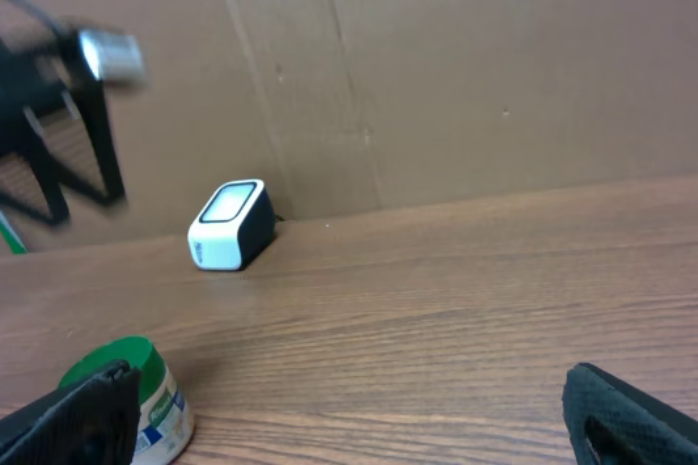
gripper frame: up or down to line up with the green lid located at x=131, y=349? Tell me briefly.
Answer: It's down in the gripper's frame.
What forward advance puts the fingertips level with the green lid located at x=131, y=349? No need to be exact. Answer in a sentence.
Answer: The gripper's remaining advance to be level with the green lid located at x=131, y=349 is 7 inches.
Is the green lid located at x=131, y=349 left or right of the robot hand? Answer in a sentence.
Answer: With respect to the fingers, the green lid located at x=131, y=349 is located on the left.
